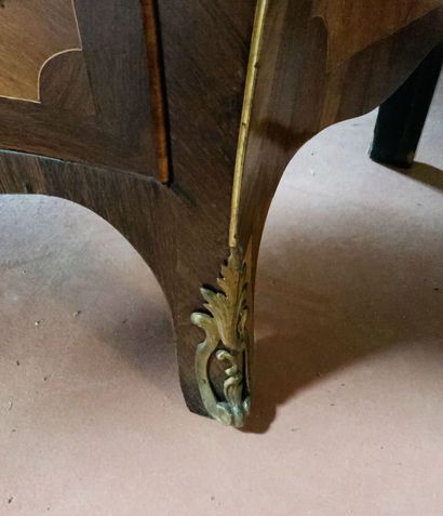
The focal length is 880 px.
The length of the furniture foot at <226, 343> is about 13 centimeters.
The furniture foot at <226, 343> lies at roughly 64 centimeters from the camera.
